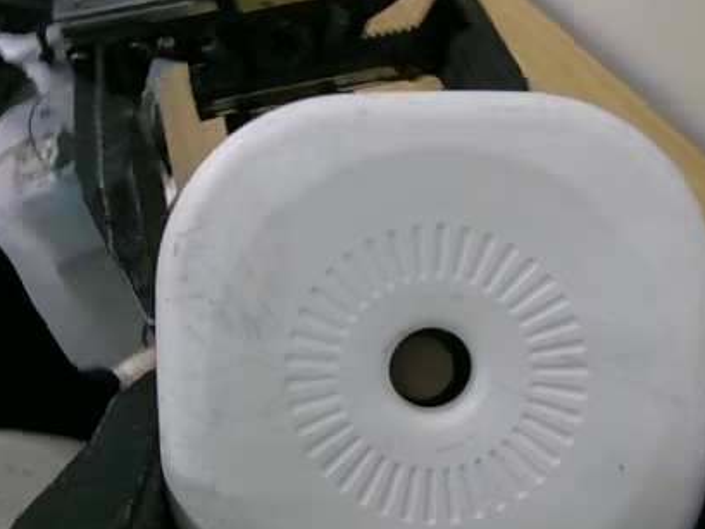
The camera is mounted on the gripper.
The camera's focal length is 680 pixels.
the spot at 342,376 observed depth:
68 millimetres
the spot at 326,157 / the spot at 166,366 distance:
27 millimetres
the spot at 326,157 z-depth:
68 millimetres
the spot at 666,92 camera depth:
426 millimetres
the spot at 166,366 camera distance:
68 millimetres
